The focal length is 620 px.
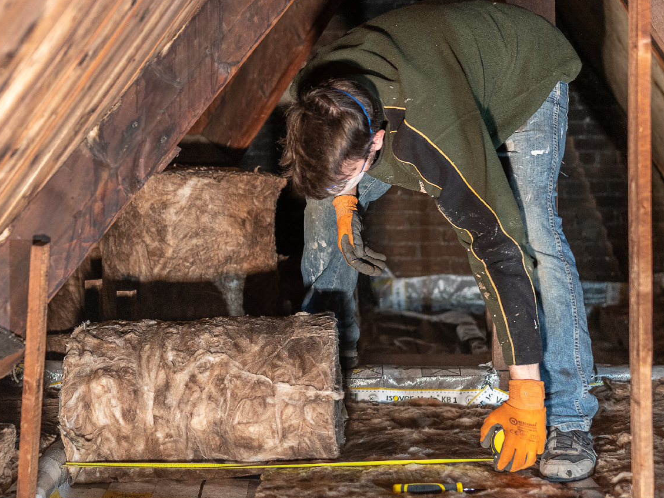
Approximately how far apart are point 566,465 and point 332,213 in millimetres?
986

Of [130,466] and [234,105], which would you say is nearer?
[130,466]

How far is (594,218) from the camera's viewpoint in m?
4.00

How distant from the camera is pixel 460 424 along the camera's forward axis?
185cm

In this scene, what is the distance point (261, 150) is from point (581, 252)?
7.38 feet

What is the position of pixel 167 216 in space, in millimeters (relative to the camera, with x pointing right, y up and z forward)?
(-587, 117, 2234)

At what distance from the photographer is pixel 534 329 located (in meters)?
1.38

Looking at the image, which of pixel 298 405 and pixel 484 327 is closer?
pixel 298 405

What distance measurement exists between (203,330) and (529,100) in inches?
41.6

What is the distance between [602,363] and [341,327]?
1137 millimetres

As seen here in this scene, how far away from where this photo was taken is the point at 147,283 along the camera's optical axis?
2.31m

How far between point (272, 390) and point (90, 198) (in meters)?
0.66

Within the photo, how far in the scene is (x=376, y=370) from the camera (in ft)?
6.83

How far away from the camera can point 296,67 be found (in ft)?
9.26

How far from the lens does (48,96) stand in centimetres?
108

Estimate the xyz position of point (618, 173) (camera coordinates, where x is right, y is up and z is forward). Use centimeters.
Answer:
(186, 49, 394)

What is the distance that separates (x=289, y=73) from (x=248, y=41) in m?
1.01

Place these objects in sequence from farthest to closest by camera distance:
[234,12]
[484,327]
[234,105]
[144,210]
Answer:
[484,327] > [234,105] > [144,210] > [234,12]

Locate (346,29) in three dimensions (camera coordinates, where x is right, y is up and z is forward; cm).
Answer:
(9, 139, 393)

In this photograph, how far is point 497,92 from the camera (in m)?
1.59

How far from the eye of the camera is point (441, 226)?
13.4 ft

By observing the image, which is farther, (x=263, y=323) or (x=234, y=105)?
(x=234, y=105)

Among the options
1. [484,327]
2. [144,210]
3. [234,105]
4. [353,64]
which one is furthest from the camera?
[484,327]
